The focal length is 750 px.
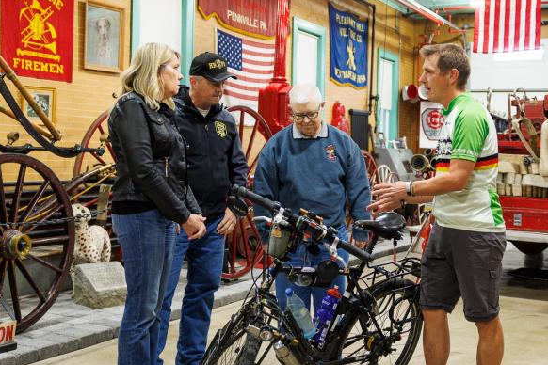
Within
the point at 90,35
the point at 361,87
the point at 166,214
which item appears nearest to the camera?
the point at 166,214

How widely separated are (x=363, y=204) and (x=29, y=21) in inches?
188

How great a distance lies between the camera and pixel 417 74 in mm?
17735

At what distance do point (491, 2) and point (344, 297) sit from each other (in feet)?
26.3

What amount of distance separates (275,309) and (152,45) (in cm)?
129

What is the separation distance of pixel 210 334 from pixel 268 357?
0.76m

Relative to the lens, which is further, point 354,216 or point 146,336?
point 354,216

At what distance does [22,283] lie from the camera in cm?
624

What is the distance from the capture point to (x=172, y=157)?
134 inches

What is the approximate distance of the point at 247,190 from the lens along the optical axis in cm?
335

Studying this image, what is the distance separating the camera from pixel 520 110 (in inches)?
294

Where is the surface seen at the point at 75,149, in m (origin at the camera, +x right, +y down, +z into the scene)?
(-1.60, -0.27, 6.12)

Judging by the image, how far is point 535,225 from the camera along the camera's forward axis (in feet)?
23.7

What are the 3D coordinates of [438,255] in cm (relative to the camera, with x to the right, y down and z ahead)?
(79, 35, 355)

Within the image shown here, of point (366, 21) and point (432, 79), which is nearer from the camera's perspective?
point (432, 79)

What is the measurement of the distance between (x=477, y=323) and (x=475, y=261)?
0.35 m

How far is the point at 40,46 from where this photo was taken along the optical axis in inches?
300

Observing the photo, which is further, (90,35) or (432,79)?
(90,35)

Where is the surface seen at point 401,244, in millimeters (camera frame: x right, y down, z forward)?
(1785, 861, 10370)

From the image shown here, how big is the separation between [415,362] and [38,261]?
2644 mm

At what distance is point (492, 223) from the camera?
3.44 m

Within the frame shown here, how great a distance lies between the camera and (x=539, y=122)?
7.41 meters

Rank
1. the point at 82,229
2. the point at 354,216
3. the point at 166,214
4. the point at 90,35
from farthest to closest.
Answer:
1. the point at 90,35
2. the point at 82,229
3. the point at 354,216
4. the point at 166,214
